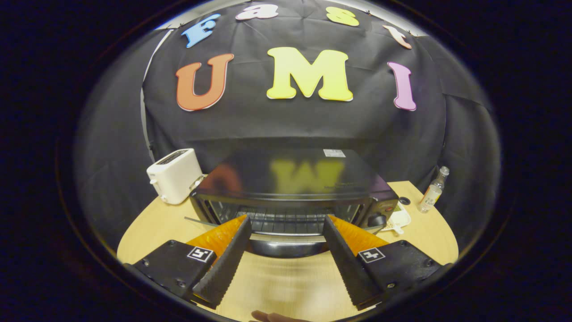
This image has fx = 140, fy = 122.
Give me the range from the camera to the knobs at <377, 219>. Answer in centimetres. 17.8
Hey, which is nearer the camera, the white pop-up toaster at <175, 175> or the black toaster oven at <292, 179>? black toaster oven
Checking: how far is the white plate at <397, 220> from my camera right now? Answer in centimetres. 29.7
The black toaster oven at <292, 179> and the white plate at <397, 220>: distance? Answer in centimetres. 36.0
